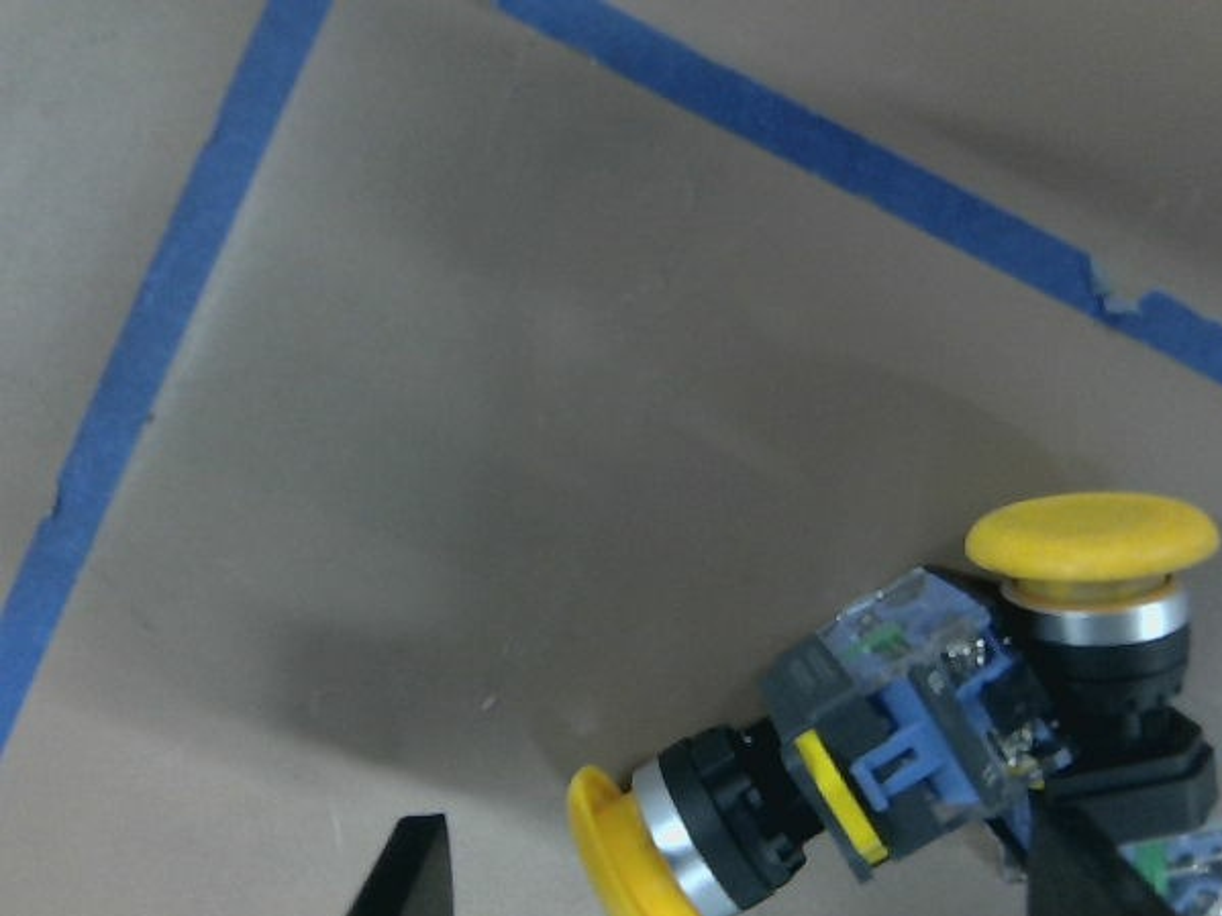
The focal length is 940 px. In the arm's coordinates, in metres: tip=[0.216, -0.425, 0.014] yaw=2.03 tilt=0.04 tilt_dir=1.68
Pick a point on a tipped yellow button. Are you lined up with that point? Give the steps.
Tipped yellow button: pixel (815, 784)
Going straight down, the gripper lands at: (731, 831)
Gap right in the image ≈ 0.012 m
Gap up in the image ≈ 0.012 m
Image right, in the arm's axes = (cos(yaw), sin(yaw)) = (cos(2.03), sin(2.03)) = (-0.443, 0.896)
Image up, in the arm's axes = (-sin(yaw), cos(yaw)) = (-0.896, -0.443)
Move = gap right · image right + gap up · image up = 0.012 · (-0.443, 0.896) + 0.012 · (-0.896, -0.443) = (-0.016, 0.005) m
Target = tip + move = (0.216, -0.425) + (-0.016, 0.005) = (0.200, -0.420) m
Distance to move = √((-0.016)² + 0.005²) = 0.017 m
Lined up (within 0.02 m)? 0.017 < 0.02, so yes
